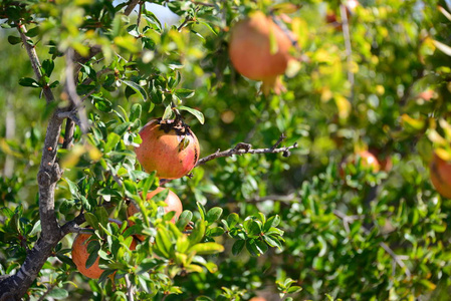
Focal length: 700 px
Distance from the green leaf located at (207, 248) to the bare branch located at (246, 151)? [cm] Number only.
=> 22.3
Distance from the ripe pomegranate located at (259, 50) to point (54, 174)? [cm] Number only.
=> 39.1
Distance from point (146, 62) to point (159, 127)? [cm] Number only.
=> 23.1
